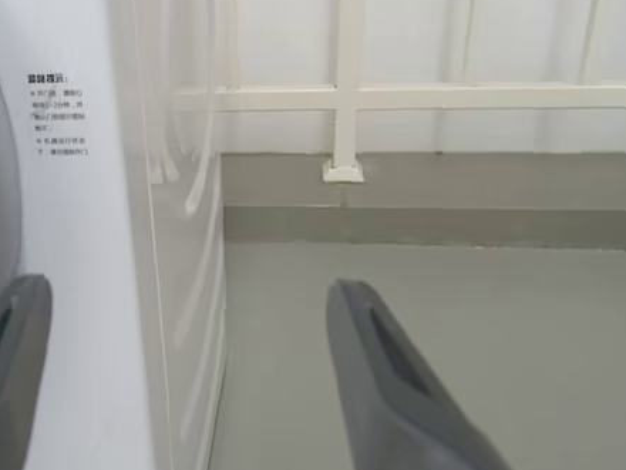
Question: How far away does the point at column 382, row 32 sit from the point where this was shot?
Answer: 120.2cm, roughly.

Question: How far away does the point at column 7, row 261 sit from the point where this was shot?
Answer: 35.4cm, roughly.

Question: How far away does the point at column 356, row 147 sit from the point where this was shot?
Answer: 134.9cm, roughly.

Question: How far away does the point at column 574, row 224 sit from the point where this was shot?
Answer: 123.7cm, roughly.

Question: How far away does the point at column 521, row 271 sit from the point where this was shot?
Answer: 117.0cm, roughly.

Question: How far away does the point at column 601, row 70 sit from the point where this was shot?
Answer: 122.2cm, roughly.

